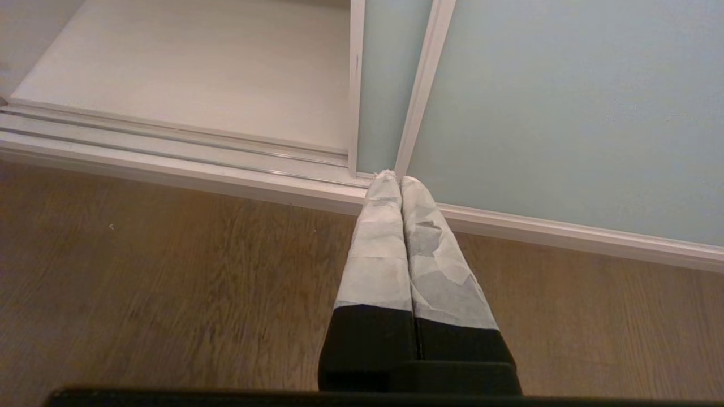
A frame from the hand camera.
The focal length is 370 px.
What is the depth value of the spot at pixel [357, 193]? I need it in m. About 0.704 m.
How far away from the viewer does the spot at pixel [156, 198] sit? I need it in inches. The depth is 29.8 in.
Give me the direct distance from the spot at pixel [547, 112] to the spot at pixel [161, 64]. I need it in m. Looks like 0.796 m.
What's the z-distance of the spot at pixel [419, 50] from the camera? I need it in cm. About 43.2 cm from the camera.
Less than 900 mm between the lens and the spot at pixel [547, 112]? Yes.
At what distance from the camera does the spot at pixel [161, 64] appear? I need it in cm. It's roughly 80.9 cm from the lens.
